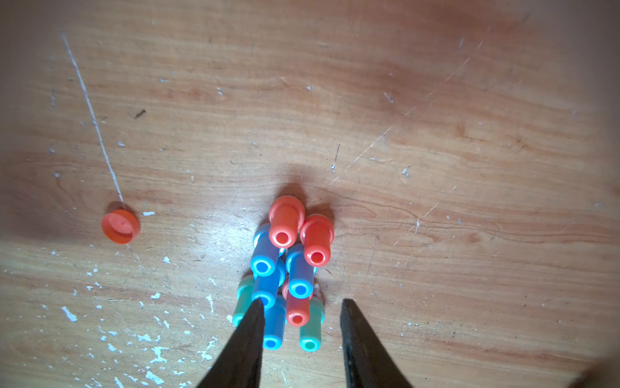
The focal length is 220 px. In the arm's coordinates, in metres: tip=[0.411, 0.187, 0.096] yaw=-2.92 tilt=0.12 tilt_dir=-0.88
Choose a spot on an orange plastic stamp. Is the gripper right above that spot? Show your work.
Orange plastic stamp: at (317, 229)
Going straight down, the gripper lands at: (309, 240)
Offset right in the image ≈ 0.006 m
Offset up in the image ≈ 0.003 m
Image right, in the arm's axes = (cos(yaw), sin(yaw)) = (cos(-2.92), sin(-2.92)) = (-0.976, -0.220)
Image up, in the arm's axes = (-sin(yaw), cos(yaw)) = (0.220, -0.976)
Move = offset right * image right + offset up * image up = 0.006 * (-0.976, -0.220) + 0.003 * (0.220, -0.976) = (-0.005, -0.004) m
Target = tip + move = (0.411, 0.187) + (-0.005, -0.004) = (0.406, 0.183) m
Distance to move = sqrt((-0.005)^2 + (-0.004)^2) = 0.006 m
Lined up (within 0.02 m)? 0.006 < 0.02, so yes
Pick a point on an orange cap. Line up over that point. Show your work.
Orange cap: at (119, 222)
Going straight down, the gripper lands at: (309, 240)
Offset right in the image ≈ -0.155 m
Offset up in the image ≈ -0.006 m (as if seen from straight overhead; perspective puts the point's pixel above the landing spot)
Image right, in the arm's axes = (cos(yaw), sin(yaw)) = (cos(-2.92), sin(-2.92)) = (-0.976, -0.220)
Image up, in the arm's axes = (-sin(yaw), cos(yaw)) = (0.220, -0.976)
Move = offset right * image right + offset up * image up = -0.155 * (-0.976, -0.220) + (-0.006) * (0.220, -0.976) = (0.150, 0.040) m
Target = tip + move = (0.411, 0.187) + (0.150, 0.040) = (0.561, 0.227) m
Distance to move = sqrt(0.150^2 + 0.040^2) = 0.155 m
Already lined up (within 0.02 m)? 0.155 >= 0.02, so no
